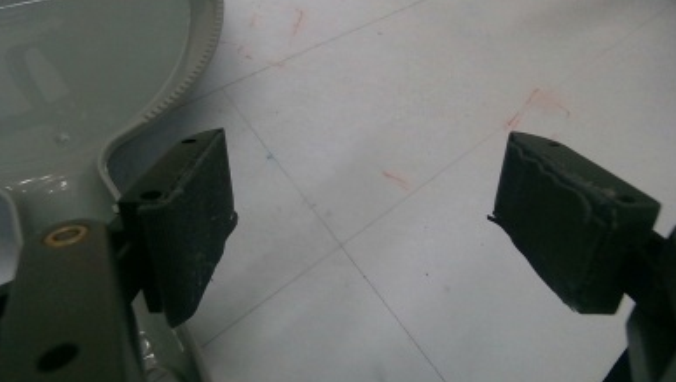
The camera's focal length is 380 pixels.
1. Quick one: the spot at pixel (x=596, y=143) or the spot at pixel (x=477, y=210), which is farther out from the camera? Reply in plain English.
The spot at pixel (x=596, y=143) is more distant.
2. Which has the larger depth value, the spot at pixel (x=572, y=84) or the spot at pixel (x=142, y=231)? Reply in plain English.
Farther: the spot at pixel (x=572, y=84)
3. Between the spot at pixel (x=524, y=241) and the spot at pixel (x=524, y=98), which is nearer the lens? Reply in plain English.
I'd say the spot at pixel (x=524, y=241).
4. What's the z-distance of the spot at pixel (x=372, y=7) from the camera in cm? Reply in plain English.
21.6 cm.
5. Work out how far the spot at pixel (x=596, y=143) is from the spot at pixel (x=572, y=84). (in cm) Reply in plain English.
Looks like 4.1 cm.
